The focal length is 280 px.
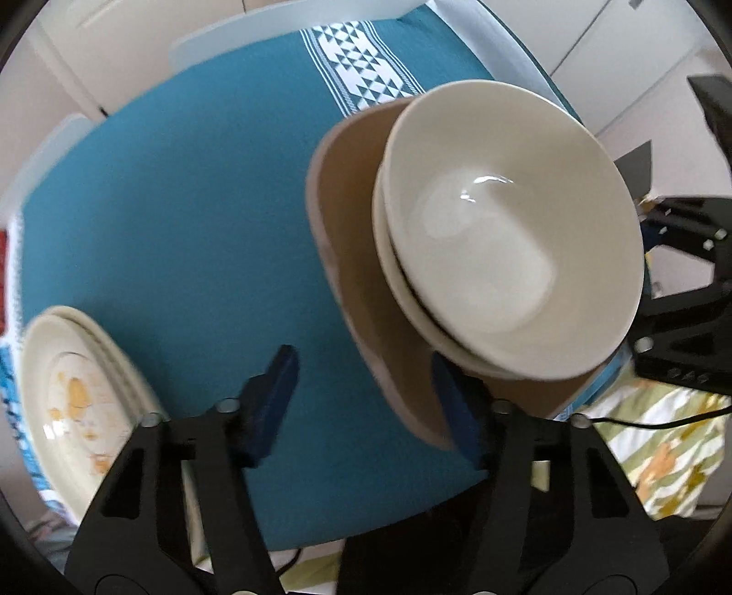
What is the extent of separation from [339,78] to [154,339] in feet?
0.73

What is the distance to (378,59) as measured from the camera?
178 millimetres

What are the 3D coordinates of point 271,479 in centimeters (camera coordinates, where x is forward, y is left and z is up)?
(12.4, 5.3, -10.8)

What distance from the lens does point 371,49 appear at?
7.07 inches

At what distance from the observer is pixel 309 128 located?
16.0 cm

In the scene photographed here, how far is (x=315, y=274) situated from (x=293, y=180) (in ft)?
0.20

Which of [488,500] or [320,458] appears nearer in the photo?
[488,500]

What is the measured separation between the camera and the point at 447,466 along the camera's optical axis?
135 mm

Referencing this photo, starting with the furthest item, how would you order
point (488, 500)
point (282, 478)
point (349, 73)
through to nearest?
point (349, 73) → point (282, 478) → point (488, 500)

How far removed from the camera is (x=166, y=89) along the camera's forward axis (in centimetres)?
15.6

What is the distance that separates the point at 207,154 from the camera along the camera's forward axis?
15.0 centimetres

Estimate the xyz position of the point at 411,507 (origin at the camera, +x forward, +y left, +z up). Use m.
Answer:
(0.129, -0.027, -0.132)

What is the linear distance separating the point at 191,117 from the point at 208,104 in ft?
0.06

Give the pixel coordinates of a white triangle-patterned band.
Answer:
(362, 78)

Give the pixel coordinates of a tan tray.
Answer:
(348,192)

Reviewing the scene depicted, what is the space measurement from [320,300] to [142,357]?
0.12m

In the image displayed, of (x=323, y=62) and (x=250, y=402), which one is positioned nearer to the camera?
(x=250, y=402)

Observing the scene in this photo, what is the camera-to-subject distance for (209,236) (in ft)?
0.47

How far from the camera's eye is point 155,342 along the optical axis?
0.13 metres
